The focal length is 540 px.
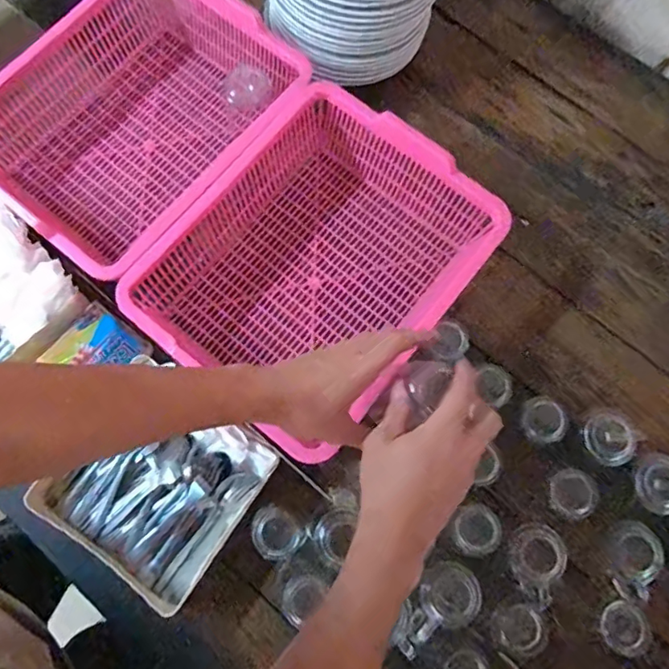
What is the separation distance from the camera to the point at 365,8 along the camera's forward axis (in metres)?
0.679

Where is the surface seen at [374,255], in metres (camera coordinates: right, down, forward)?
(0.052, -0.106, 0.724)

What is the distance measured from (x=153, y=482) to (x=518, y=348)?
1.559 feet

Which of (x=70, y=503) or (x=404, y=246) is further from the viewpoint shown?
(x=404, y=246)

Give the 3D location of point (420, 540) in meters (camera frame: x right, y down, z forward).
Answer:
(0.063, 0.153, 0.408)

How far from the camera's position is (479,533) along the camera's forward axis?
580mm

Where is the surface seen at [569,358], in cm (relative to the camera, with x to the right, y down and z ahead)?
(29.4, 3.0, 70.2)

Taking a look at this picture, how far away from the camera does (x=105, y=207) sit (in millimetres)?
737

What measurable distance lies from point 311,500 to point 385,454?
24.1cm

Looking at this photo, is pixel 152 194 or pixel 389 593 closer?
pixel 389 593

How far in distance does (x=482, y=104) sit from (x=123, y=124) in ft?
1.718

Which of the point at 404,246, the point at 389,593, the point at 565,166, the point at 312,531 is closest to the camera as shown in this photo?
the point at 389,593

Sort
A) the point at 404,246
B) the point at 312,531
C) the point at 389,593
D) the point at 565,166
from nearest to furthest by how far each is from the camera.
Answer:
1. the point at 389,593
2. the point at 312,531
3. the point at 404,246
4. the point at 565,166

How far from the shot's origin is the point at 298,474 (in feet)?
2.140

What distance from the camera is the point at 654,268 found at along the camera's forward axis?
77.2cm

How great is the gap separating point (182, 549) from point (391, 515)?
12.27 inches

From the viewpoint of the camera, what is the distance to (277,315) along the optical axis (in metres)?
0.726

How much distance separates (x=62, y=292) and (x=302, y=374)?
0.345 m

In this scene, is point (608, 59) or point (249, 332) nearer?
point (249, 332)

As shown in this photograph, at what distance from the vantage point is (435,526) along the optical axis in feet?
1.356

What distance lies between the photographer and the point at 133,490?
0.616 m

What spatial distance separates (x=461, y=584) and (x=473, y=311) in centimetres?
32.4

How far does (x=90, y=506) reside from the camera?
618mm
